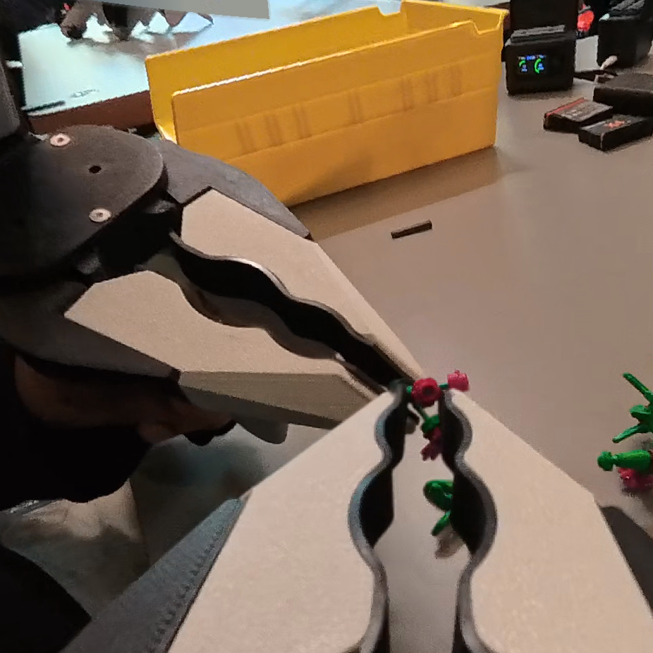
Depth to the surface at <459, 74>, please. About 52.1 cm.
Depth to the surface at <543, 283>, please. About 34.6 cm.
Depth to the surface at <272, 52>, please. About 67.5 cm.
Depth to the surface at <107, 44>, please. About 128.8 cm.
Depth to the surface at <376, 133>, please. About 52.6 cm.
